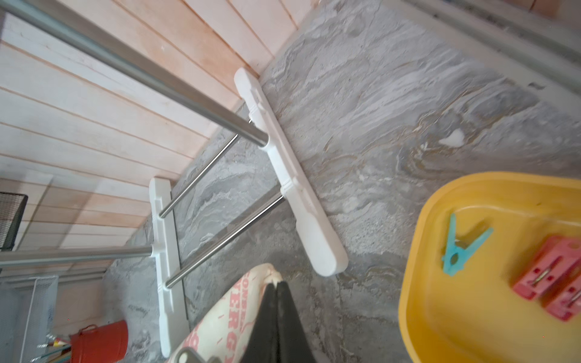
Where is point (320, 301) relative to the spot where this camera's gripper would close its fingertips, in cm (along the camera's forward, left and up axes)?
(18.2, -5.6, -10.6)

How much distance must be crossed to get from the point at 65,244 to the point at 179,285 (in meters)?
0.482

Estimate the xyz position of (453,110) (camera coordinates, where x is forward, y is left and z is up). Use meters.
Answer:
(0.231, -0.199, 0.073)

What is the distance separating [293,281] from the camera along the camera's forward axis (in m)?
0.305

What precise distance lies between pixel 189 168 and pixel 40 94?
0.282 metres

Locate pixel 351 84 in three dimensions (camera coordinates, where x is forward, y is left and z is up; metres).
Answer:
(0.311, -0.111, 0.135)

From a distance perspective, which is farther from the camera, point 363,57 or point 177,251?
point 177,251

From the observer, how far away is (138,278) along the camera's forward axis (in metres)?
0.600

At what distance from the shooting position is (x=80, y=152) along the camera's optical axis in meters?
0.442

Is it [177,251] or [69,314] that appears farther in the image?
[69,314]

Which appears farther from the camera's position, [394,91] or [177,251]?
[177,251]

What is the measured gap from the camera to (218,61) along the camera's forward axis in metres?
0.412

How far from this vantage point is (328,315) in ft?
0.877

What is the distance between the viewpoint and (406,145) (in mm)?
251

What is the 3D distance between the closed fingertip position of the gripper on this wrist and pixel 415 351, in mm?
149

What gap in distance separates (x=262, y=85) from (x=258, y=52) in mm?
60

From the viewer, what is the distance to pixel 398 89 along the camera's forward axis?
0.883 ft

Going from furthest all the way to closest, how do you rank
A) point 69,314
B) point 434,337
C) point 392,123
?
point 69,314
point 392,123
point 434,337

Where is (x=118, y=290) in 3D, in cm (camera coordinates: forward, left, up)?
(66.9, 52.9, -34.5)

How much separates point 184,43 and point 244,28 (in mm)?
114

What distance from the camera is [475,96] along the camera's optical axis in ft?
0.728

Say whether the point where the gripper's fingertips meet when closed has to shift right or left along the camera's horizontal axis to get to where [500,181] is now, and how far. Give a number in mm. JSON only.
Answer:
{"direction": "right", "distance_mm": 169}

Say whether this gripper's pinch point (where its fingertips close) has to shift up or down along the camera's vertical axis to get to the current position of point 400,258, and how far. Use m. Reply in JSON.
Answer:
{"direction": "down", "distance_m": 0.035}

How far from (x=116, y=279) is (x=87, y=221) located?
8.94 inches

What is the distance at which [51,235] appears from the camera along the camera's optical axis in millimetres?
585

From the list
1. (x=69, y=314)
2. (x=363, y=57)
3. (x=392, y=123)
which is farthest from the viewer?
(x=69, y=314)

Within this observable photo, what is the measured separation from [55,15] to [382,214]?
0.335 m
